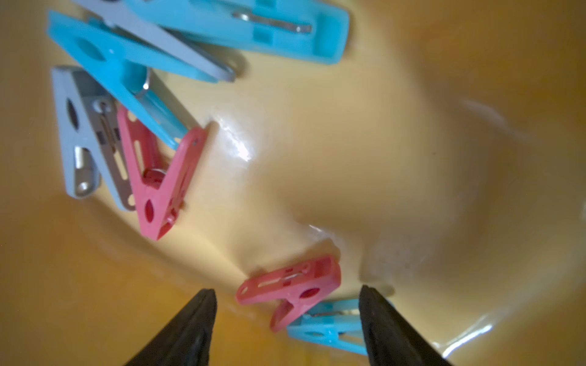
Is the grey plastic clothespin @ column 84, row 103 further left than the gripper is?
yes
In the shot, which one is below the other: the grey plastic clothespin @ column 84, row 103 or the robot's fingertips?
the robot's fingertips
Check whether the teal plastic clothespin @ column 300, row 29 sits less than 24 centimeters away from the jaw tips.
yes
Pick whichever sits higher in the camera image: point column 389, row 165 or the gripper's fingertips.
point column 389, row 165
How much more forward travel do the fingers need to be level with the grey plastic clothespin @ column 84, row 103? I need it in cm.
1.7 centimeters
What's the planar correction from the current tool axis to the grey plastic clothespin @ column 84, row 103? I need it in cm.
left by 7.6 centimeters, then up by 7.8 centimeters
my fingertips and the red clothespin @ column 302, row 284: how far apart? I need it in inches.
0.4 inches
